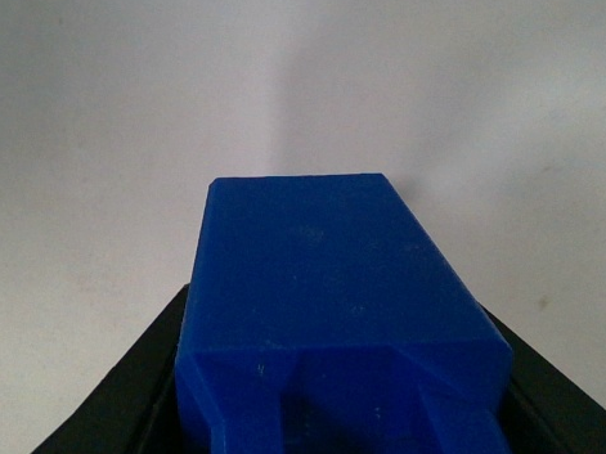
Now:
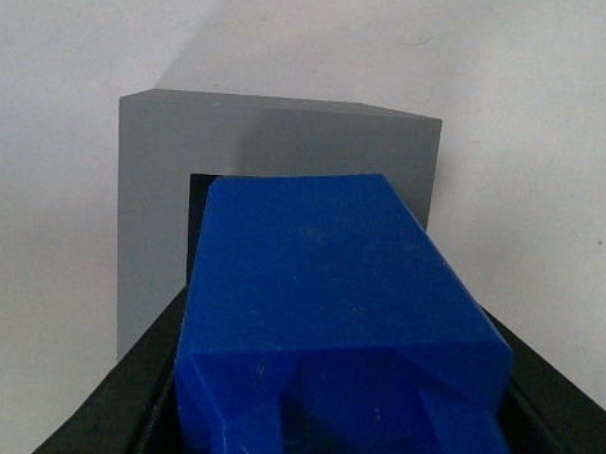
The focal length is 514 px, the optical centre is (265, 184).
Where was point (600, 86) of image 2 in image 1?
out of view
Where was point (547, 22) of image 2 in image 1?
out of view
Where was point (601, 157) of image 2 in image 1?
out of view
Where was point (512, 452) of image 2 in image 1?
on the gripper
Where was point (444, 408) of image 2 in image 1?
on the gripper
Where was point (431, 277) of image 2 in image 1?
on the gripper
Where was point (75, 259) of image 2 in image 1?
out of view
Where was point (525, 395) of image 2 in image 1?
on the gripper
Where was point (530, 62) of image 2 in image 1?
out of view
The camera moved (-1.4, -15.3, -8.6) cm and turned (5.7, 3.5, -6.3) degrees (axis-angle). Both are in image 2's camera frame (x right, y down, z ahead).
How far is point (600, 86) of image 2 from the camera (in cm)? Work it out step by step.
Match in image 1: out of view, so can't triangulate
Depth ~ 23.0 cm
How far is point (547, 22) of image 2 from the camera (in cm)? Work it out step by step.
Match in image 1: out of view, so can't triangulate
Depth ~ 22.1 cm
